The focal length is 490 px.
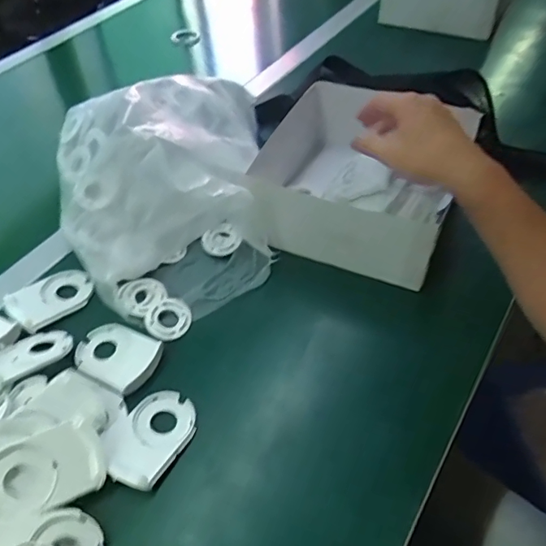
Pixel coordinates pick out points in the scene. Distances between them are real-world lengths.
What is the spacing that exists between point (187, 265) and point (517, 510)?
468 millimetres

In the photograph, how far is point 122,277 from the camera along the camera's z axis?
524mm

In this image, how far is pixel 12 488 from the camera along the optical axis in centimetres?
35.7

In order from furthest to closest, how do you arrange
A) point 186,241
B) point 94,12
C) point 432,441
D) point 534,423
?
point 94,12, point 534,423, point 186,241, point 432,441

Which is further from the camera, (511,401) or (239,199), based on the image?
(511,401)

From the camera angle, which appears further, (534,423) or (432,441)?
(534,423)

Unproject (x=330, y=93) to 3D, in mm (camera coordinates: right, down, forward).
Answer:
(70, -218, 600)

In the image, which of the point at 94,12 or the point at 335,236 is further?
the point at 94,12

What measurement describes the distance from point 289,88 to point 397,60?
0.730 feet

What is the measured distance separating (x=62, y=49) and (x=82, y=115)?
1867 mm

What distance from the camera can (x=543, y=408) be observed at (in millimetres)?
1006

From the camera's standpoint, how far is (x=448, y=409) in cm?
48.2

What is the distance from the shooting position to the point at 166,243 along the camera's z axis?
0.53 m

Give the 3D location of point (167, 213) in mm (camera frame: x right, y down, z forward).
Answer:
(-106, -60, 492)

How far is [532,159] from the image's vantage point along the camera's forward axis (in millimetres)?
640

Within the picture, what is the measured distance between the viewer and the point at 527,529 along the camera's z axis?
1.753 ft

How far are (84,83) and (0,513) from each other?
7.770ft

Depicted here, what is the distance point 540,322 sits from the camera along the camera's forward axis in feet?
1.41

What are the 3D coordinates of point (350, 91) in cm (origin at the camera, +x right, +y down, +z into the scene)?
(9.3, -21.7, 59.1)

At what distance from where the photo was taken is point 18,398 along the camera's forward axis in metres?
0.43

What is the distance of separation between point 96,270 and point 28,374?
132mm

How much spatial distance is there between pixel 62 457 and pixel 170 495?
0.293 feet

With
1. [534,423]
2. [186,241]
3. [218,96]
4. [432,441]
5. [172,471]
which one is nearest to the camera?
[172,471]
